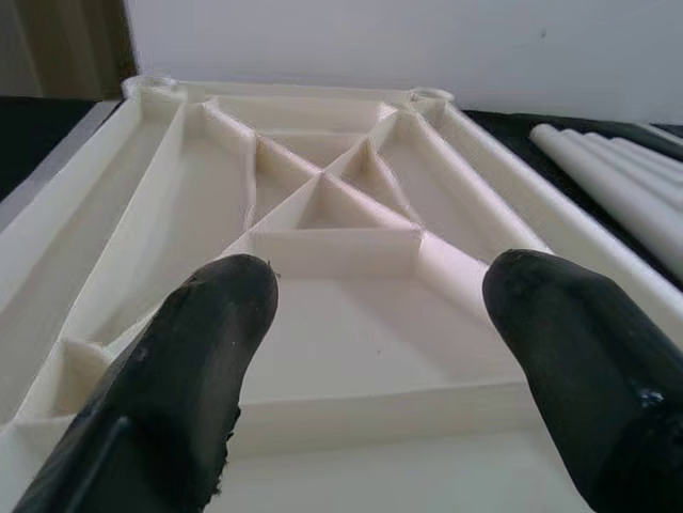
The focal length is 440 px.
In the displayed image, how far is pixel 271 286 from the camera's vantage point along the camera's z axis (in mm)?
95

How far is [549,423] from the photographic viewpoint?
0.074 meters

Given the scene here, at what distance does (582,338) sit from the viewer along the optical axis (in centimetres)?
6.8

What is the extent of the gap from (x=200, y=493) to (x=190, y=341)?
0.023 meters

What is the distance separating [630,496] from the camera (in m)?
0.060

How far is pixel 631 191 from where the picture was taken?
0.364m

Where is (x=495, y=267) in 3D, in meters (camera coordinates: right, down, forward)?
(0.035, 0.003, 0.099)

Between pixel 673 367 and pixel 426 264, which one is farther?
pixel 426 264

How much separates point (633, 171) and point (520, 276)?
1.337 feet

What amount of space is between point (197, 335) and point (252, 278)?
0.075ft

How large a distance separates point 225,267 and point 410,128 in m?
0.331

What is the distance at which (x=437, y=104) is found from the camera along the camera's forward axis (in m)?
0.415

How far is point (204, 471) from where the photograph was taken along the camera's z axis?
0.209 feet

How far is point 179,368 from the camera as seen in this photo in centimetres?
6.0

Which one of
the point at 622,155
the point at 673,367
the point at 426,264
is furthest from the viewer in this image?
the point at 622,155

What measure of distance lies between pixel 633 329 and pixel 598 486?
0.025 metres

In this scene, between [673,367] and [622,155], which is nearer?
[673,367]

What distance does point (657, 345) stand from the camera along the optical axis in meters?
0.061

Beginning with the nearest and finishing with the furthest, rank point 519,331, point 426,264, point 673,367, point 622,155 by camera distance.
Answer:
point 673,367 → point 519,331 → point 426,264 → point 622,155

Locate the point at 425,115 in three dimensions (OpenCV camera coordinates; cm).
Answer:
(7.8, -13.3, 40.9)

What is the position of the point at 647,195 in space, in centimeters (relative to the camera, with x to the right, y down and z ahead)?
(25.9, -5.1, 36.1)

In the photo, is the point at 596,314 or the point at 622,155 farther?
the point at 622,155

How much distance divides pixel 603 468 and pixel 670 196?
39.1 centimetres
